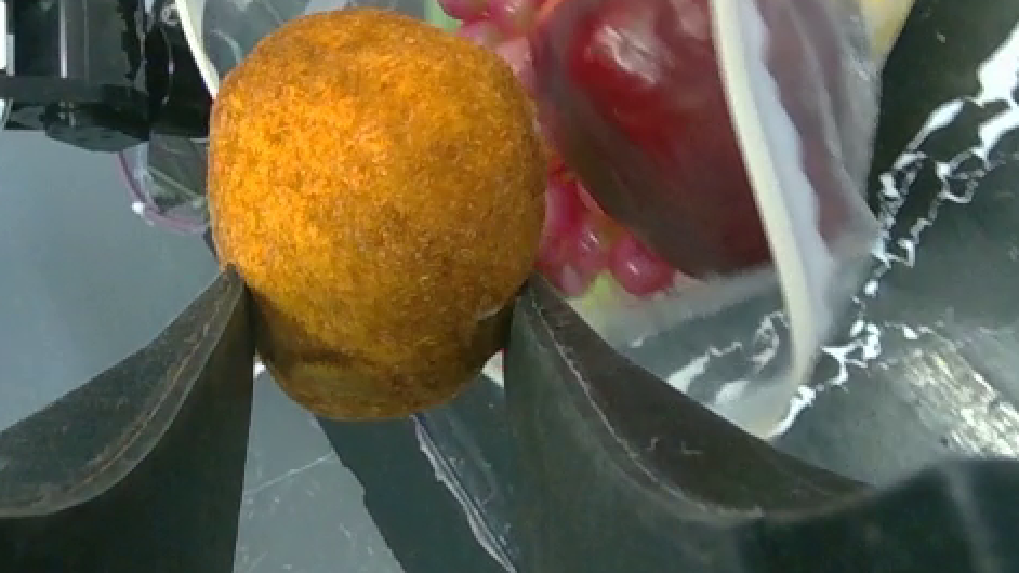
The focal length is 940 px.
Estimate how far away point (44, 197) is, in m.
0.708
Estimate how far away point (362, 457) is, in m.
0.466
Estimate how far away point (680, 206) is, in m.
0.237
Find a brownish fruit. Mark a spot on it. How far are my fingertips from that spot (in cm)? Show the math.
Where the fingertips would meet: pixel (381, 288), depth ≈ 14.9 cm
Brownish fruit: pixel (375, 152), depth ≈ 11.4 cm
Ahead = object depth − fingertip depth = 11.4 − 14.9 = -3.5 cm
Right of the fingertips ≈ 0.0 cm
Down from the fingertips ≈ -2.1 cm
Distance = √(ahead² + right² + down²) = √((-3.5)² + 0.0² + (-2.1)²) = 4.1 cm
